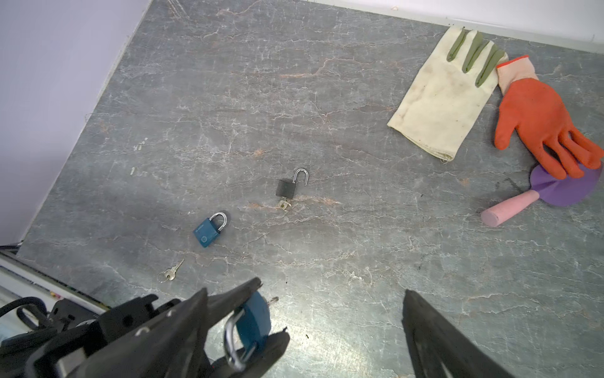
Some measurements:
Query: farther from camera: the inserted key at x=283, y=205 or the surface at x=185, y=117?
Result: the surface at x=185, y=117
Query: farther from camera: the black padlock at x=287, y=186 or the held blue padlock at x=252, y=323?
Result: the black padlock
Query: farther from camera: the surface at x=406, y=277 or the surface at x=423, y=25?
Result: the surface at x=423, y=25
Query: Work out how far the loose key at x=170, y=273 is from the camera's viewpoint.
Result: 39.1 centimetres
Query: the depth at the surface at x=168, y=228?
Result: 41.1 centimetres
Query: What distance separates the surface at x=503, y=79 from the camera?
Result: 39.5 centimetres
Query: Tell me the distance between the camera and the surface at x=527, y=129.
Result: 36.7 centimetres
